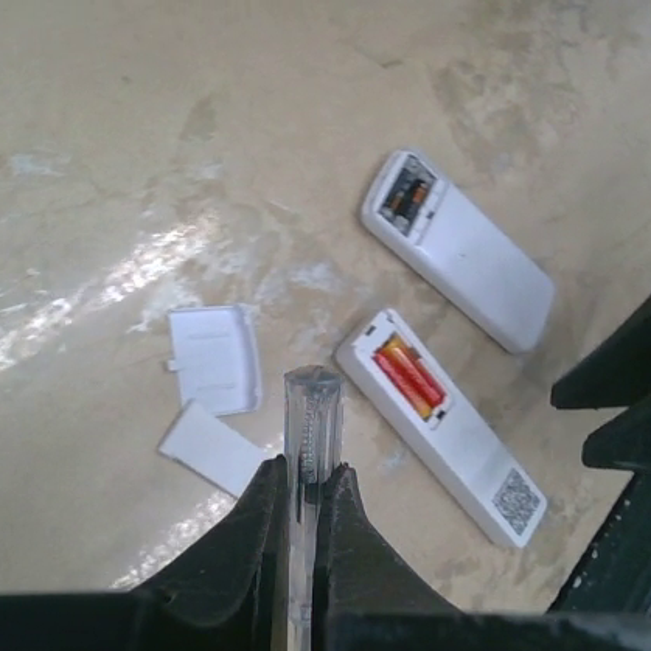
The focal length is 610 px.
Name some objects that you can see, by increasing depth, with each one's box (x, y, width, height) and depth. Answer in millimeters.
1. red battery: [374, 351, 59, 68], 296 mm
2. white remote control: [336, 309, 211, 238], 296 mm
3. white remote control: [360, 149, 195, 204], 325 mm

